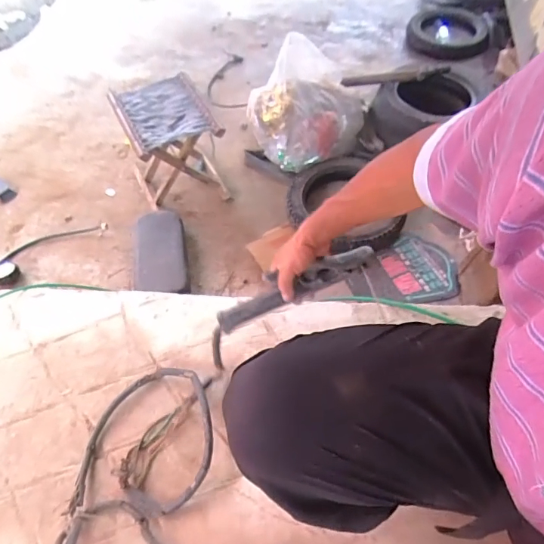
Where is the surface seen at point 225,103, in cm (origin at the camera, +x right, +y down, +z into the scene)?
(-17.4, -63.1, 158.1)

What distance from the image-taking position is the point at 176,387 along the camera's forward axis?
824 millimetres

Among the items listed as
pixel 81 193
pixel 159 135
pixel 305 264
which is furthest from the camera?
pixel 81 193

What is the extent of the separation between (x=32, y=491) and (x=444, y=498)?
75.8 centimetres

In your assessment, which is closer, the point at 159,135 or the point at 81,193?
the point at 159,135

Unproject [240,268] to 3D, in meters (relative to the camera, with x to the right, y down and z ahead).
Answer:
(-0.093, -0.010, 1.250)

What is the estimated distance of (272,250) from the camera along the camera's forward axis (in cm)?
128.9

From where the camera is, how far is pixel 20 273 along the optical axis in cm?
124.5

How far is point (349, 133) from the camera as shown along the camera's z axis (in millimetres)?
1389

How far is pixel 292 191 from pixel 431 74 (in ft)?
1.925

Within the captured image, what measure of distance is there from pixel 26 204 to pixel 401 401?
1.501 meters

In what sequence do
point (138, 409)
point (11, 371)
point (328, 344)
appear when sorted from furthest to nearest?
1. point (11, 371)
2. point (138, 409)
3. point (328, 344)

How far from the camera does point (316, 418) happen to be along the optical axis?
13.71 inches

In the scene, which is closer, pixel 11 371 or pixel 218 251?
pixel 11 371

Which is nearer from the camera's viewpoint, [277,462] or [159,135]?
[277,462]

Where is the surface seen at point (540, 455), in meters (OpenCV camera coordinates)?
(0.176, 0.121, 0.277)

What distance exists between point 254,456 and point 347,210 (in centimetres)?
36.2

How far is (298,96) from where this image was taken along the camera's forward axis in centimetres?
130.2

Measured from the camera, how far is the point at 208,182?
4.530 ft

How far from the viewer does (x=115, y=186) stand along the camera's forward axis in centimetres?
144.8

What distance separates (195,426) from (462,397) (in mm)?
550

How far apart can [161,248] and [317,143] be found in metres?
0.574

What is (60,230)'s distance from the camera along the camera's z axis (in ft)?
4.332
